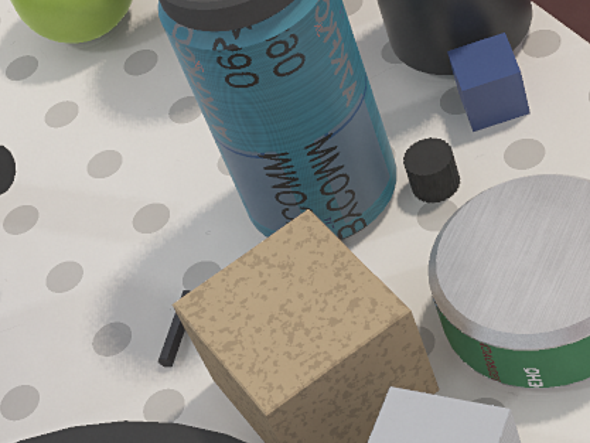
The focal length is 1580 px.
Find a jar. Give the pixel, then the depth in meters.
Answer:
(275, 67), 0.598 meters

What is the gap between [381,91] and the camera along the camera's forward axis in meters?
0.73

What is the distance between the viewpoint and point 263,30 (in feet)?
1.93

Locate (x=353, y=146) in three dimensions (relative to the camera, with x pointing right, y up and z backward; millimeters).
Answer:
(24, 30, -644)

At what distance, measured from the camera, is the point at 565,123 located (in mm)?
691

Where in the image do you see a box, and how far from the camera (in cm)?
[306,344], 58.2 cm

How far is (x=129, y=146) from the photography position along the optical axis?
0.76m

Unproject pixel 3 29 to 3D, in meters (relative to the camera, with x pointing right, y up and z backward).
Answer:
(-0.154, 0.102, -0.839)

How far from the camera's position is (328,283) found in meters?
0.60

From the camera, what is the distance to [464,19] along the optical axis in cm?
69.4

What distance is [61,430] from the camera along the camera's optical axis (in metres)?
0.63

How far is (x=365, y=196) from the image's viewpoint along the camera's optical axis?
2.182 feet

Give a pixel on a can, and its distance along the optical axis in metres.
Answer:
[544,280], 0.596 metres
